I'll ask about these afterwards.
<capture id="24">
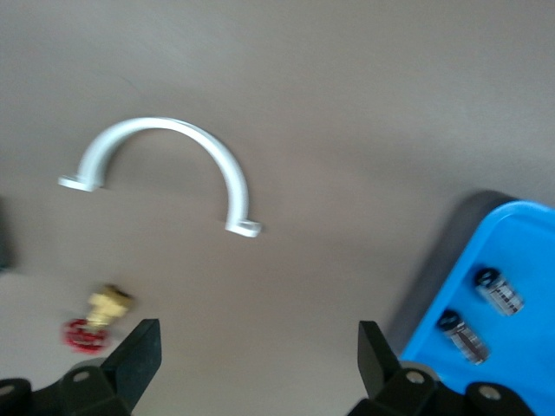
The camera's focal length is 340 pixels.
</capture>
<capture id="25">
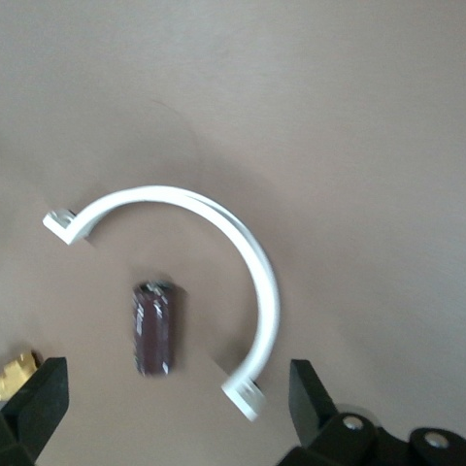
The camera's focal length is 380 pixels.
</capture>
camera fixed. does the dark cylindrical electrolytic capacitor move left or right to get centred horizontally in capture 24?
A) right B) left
B
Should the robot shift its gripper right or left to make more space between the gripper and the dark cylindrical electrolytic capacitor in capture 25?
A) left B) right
B
